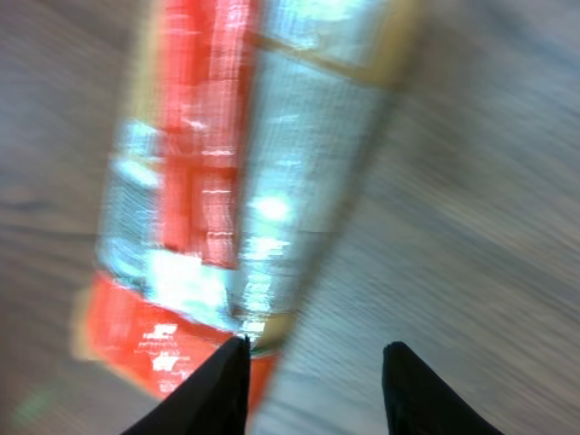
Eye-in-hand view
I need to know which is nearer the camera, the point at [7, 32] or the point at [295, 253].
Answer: The point at [295, 253] is nearer the lens.
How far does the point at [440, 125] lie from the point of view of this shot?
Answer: Approximately 12.7 cm.
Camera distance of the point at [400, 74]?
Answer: Its depth is about 12.7 cm.
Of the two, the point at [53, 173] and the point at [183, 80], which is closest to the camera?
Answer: It looks like the point at [183, 80] is nearer.
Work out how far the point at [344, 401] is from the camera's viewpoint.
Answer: 17.0 cm from the camera.
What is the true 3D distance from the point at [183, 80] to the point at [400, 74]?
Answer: About 6.9 cm apart.
